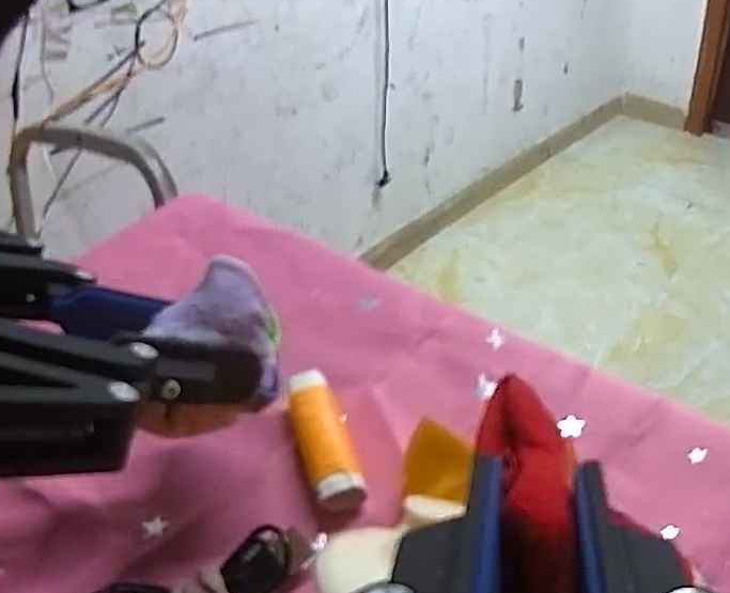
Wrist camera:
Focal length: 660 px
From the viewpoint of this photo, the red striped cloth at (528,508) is 10.4 cm away.
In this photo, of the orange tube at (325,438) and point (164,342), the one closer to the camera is point (164,342).
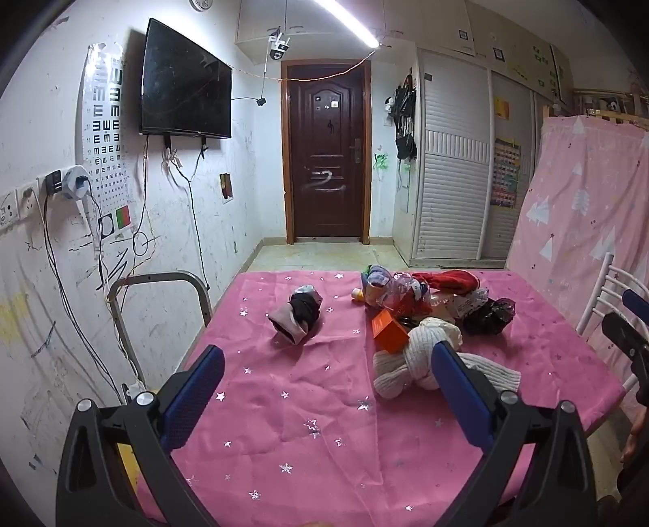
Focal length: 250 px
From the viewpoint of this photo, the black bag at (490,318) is 26.5 cm away.
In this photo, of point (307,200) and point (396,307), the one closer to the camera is point (396,307).
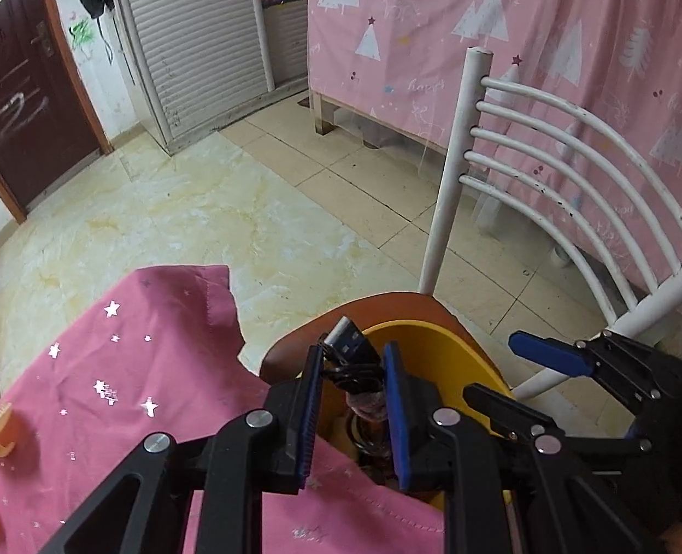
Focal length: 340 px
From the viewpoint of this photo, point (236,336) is 30.7 cm away.
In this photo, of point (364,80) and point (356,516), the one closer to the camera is point (356,516).
